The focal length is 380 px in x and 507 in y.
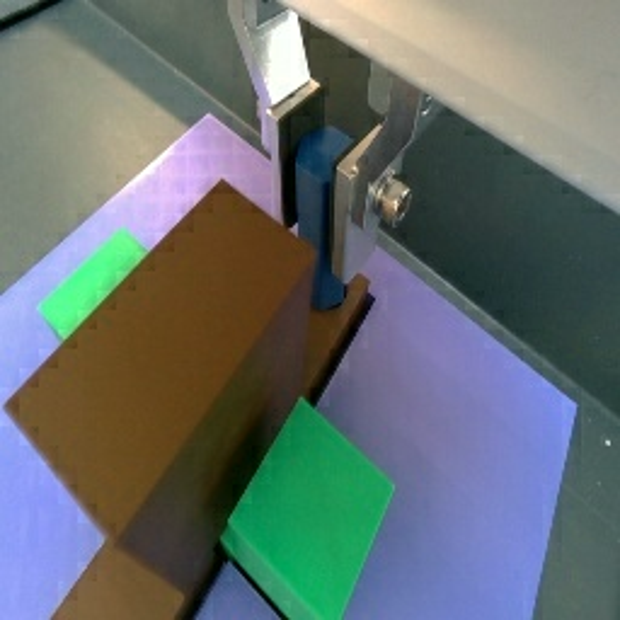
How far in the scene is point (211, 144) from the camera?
0.217m

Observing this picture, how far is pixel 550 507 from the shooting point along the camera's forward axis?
0.501 feet

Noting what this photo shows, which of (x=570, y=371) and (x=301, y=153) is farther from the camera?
(x=570, y=371)

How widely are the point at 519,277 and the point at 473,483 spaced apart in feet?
0.422

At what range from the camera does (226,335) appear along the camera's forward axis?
2.81 inches

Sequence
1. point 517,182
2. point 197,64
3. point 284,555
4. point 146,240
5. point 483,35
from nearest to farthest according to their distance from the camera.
1. point 483,35
2. point 284,555
3. point 146,240
4. point 517,182
5. point 197,64

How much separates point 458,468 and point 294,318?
109mm

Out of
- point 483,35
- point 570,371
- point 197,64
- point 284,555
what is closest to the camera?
point 483,35

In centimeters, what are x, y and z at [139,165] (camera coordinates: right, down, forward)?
(-12.0, -7.9, 27.6)

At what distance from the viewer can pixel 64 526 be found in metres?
0.131

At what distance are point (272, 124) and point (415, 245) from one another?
0.170 meters

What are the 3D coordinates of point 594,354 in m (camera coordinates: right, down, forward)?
(0.180, 0.021, 0.231)

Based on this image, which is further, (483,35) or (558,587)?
(558,587)

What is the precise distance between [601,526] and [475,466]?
0.114 m

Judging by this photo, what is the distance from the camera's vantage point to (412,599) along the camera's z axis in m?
0.134

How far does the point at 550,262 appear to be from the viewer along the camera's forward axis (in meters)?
0.226

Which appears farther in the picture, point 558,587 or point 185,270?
point 558,587

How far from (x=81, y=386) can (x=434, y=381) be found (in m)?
0.144

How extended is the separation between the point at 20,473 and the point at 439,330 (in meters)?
0.179

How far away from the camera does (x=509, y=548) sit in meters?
0.144

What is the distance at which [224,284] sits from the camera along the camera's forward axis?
2.99 inches

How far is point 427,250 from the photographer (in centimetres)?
26.5

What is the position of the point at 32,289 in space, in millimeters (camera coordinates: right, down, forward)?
(-120, -7, 166)
